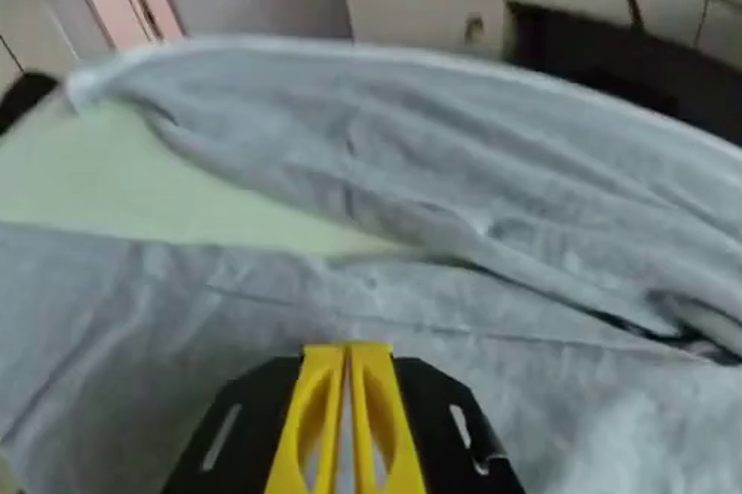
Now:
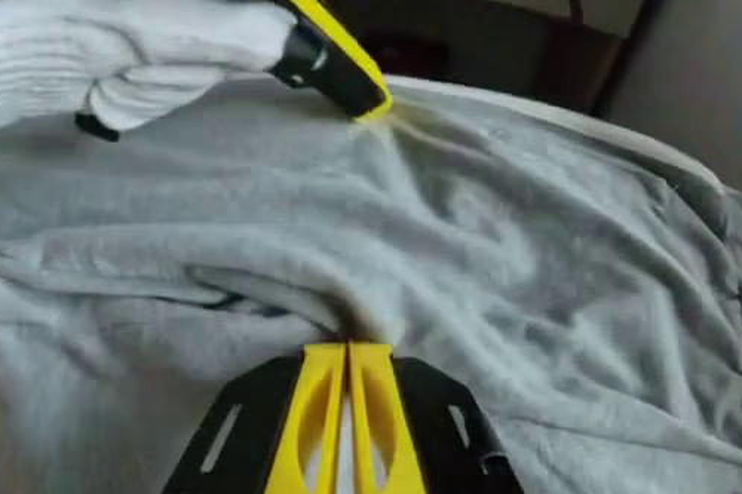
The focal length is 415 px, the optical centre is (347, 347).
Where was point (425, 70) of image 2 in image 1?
hidden
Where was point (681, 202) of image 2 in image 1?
out of view
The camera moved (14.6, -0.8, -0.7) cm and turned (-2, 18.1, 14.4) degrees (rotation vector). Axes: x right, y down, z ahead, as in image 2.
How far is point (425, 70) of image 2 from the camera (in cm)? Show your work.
Match in image 1: hidden, so can't triangulate
Depth by eye ≈ 117.1 cm
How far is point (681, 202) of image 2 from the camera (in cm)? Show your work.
Match in image 1: out of view, so can't triangulate
Depth by eye ≈ 22.0 cm
